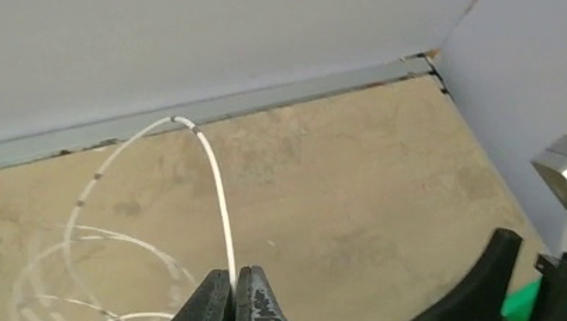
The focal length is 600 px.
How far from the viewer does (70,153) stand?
1.837 feet

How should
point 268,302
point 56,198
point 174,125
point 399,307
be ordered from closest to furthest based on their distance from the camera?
point 268,302 → point 56,198 → point 399,307 → point 174,125

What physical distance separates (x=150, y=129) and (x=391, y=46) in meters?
0.313

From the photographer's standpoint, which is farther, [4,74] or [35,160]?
[35,160]

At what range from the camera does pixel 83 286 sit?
0.498m

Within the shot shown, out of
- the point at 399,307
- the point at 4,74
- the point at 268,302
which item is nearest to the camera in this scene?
the point at 268,302

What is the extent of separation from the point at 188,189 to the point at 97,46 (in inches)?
6.08

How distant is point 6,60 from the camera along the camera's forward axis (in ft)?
1.593

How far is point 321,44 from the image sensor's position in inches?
26.10

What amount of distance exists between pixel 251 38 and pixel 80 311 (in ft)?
0.990

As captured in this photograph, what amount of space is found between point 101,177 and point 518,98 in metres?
0.468

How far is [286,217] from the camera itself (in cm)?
58.6

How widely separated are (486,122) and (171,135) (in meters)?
0.384

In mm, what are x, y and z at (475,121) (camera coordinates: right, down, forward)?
(238, -48, 754)

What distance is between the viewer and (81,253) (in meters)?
0.512

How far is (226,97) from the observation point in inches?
25.62

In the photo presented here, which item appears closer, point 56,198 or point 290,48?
point 56,198

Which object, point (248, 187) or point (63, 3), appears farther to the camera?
point (248, 187)

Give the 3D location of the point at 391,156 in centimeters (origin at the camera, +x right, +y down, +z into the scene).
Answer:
(11.7, -0.4, 66.3)

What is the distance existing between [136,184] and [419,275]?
288 millimetres

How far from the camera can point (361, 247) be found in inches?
23.29

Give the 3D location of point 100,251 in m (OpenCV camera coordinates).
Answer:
(-0.160, 0.079, 0.517)

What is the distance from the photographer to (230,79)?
64.5 centimetres
